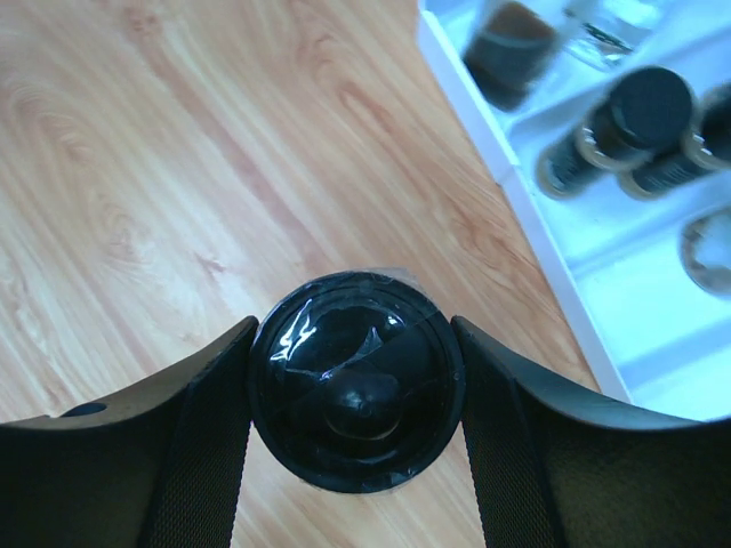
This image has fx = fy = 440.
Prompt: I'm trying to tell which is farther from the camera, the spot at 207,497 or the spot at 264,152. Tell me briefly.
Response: Farther: the spot at 264,152

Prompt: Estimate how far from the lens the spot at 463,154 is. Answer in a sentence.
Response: It's roughly 31.8cm from the lens.

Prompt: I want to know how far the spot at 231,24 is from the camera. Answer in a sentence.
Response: The depth is 33.1cm.

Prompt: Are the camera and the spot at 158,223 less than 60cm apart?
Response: yep

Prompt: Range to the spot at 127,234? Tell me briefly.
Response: 31.8cm from the camera.

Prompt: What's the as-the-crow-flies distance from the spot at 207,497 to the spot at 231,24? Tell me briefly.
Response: Somewhere around 34.0cm.

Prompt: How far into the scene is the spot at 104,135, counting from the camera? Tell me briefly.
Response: Depth: 32.6cm.

